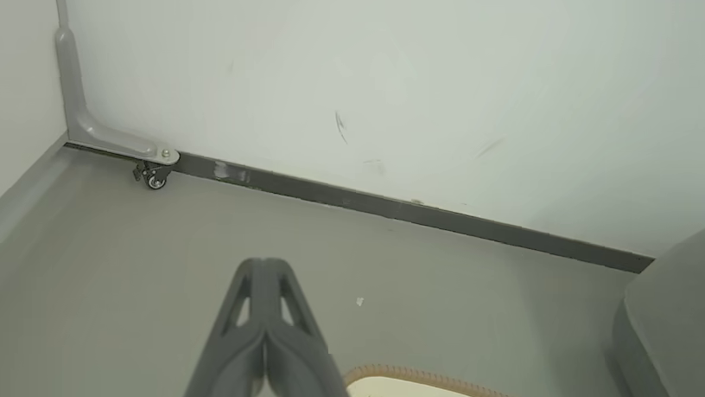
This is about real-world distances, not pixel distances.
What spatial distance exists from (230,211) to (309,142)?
0.636 ft

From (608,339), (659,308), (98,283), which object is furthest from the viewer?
(608,339)

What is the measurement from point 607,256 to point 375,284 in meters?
0.528

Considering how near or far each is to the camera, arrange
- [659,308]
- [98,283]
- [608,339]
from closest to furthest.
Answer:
[98,283] → [659,308] → [608,339]

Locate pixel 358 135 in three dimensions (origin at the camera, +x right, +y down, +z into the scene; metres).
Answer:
(0.009, -0.112, 0.768)

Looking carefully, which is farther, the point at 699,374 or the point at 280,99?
the point at 280,99

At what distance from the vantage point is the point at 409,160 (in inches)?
31.60

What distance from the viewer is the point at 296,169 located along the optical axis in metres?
0.811

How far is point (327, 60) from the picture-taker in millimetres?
682

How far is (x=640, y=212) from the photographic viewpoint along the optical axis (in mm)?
879

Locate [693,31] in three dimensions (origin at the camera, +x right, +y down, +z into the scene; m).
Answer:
(0.476, -0.235, 0.671)

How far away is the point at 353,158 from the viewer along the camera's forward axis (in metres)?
0.798

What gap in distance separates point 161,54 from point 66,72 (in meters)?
0.158

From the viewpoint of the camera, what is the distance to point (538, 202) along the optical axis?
2.835 ft

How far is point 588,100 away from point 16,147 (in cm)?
88.7

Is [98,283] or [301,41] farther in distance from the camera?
[301,41]

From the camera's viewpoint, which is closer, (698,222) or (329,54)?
(329,54)

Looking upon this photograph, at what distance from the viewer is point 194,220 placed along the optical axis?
710 millimetres

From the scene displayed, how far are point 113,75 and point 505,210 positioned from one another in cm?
77.0

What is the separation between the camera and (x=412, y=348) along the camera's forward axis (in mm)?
653

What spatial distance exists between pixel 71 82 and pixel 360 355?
0.637 m

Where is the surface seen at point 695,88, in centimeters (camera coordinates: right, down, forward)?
(51.8, -16.7, 72.7)

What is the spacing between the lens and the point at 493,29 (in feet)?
2.175
